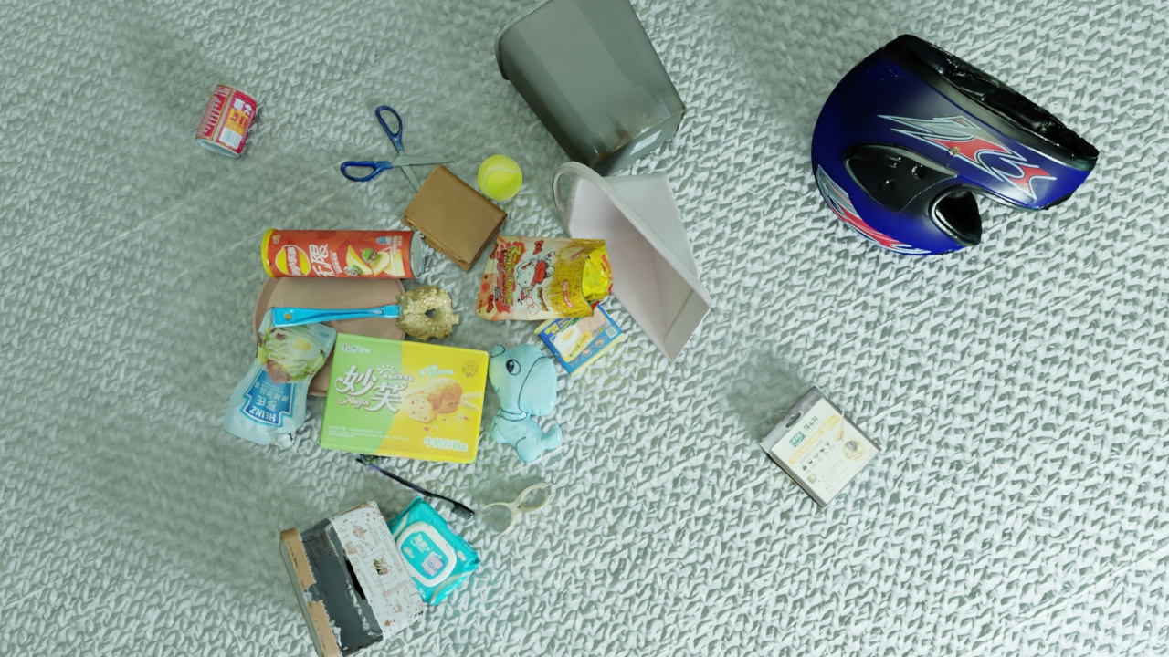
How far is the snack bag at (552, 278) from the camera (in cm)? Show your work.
Edge pixels: (482, 276), (612, 282)
Actual size across the view ~ 18.1 cm
Size in pixels = sqrt((612 - 482)**2 + (282 - 276)**2) = 130 px
Focal length ~ 840 px
Distance from the camera = focal length * actual size / size in pixels = 840 * 18.1 / 130 = 117.0 cm
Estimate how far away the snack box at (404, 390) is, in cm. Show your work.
Edge pixels: (328, 388), (483, 408)
Actual size across the view ~ 21.5 cm
Size in pixels = sqrt((483 - 328)**2 + (408 - 388)**2) = 156 px
Distance from the camera = focal length * actual size / size in pixels = 840 * 21.5 / 156 = 115.8 cm
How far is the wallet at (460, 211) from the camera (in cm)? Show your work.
Edge pixels: (417, 191), (488, 243)
Actual size across the view ~ 12.9 cm
Size in pixels = sqrt((488 - 417)**2 + (243 - 191)**2) = 88 px
Distance from the camera = focal length * actual size / size in pixels = 840 * 12.9 / 88 = 123.1 cm
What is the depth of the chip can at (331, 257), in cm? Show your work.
Edge pixels: (261, 253), (423, 254)
Actual size across the view ~ 23.0 cm
Size in pixels = sqrt((423 - 261)**2 + (254 - 253)**2) = 162 px
Distance from the camera = focal length * actual size / size in pixels = 840 * 23.0 / 162 = 119.3 cm
